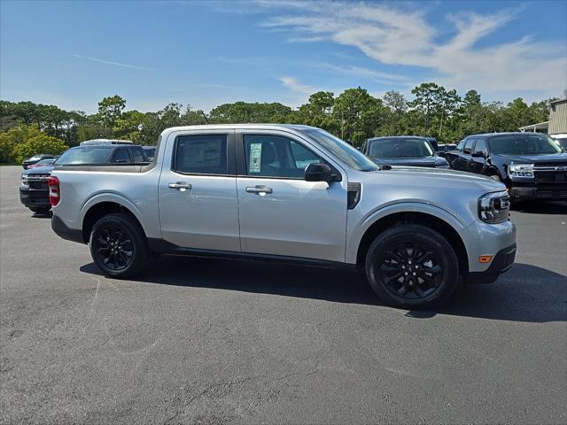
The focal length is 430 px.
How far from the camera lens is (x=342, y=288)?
4.99 meters

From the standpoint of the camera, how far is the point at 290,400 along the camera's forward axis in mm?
2809

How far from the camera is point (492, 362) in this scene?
326 centimetres

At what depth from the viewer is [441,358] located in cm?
333

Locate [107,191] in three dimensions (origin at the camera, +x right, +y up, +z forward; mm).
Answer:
(-2165, 256, 5324)

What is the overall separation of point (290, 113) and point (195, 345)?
78351 millimetres

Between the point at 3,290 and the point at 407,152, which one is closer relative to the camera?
the point at 3,290

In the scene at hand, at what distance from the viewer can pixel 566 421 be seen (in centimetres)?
258

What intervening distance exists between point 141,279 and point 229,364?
2579 mm

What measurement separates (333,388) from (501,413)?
3.41 ft

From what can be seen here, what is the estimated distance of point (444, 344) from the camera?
3541 millimetres

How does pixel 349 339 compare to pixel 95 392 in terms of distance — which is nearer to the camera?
pixel 95 392

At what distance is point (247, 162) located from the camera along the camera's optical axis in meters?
4.79

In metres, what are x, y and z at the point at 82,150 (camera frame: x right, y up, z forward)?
(-5.12, 1.59, 11.03)

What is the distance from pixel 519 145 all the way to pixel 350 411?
33.4 ft

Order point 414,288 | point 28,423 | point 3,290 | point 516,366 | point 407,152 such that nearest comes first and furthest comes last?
point 28,423
point 516,366
point 414,288
point 3,290
point 407,152

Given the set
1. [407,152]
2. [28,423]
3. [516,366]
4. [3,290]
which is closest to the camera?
[28,423]

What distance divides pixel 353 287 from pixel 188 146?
8.36ft

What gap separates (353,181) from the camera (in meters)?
4.33

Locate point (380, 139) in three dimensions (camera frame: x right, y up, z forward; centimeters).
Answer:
(252, 190, 1124)

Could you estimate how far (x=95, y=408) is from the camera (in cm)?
275

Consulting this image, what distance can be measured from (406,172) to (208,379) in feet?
9.25

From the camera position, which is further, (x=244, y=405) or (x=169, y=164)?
(x=169, y=164)
